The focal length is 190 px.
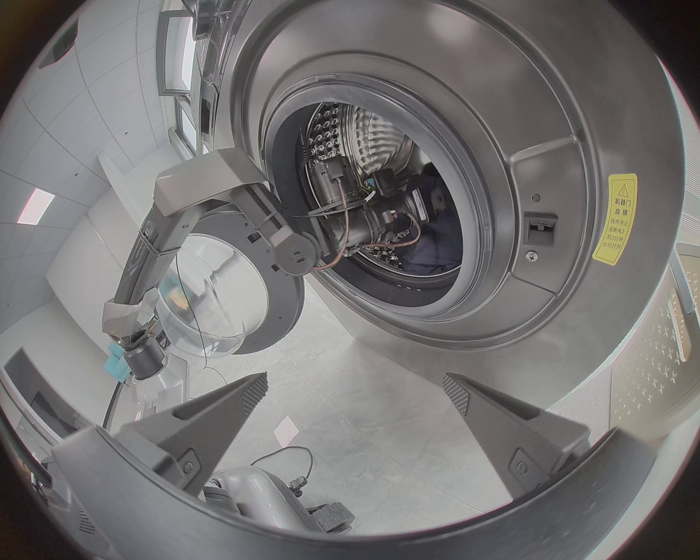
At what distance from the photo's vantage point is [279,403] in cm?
62.9

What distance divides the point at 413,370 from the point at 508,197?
516 mm

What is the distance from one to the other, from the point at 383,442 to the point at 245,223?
612 millimetres

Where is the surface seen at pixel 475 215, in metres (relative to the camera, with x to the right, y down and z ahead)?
(0.086, -0.044, 0.114)

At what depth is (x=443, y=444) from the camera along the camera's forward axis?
32.8cm

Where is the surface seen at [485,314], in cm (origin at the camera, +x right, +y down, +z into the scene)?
(13.9, 3.7, 16.9)

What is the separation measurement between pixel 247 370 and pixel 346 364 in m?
0.60

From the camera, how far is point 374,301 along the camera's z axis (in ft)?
1.16

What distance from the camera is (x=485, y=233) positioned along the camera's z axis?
117 millimetres

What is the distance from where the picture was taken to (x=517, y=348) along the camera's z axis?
0.512 ft

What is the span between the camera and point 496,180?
89mm

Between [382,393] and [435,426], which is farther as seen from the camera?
[382,393]

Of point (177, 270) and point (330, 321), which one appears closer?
point (177, 270)

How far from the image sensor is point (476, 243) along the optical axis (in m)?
0.13

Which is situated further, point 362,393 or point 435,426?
point 362,393

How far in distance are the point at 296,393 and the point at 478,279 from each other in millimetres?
727

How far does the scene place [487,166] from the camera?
0.286ft

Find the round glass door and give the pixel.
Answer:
(220, 291)
